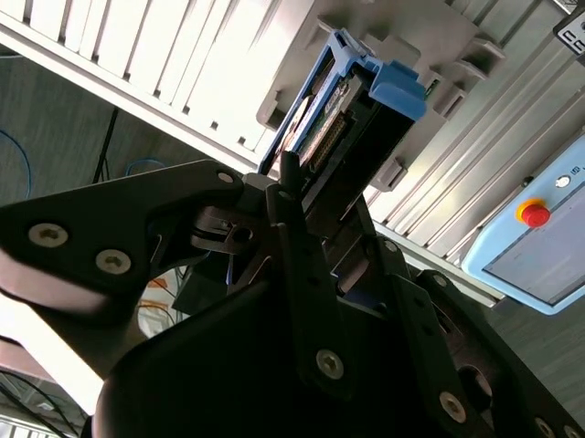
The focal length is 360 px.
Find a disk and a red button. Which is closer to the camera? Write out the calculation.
Disk: at (343, 123), depth ≈ 12.8 cm
Red button: at (535, 214), depth ≈ 44.6 cm
Compare the depths: 12.8 < 44.6
Answer: disk
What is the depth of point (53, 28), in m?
0.414
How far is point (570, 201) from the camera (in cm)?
46.1
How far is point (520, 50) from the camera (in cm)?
40.6
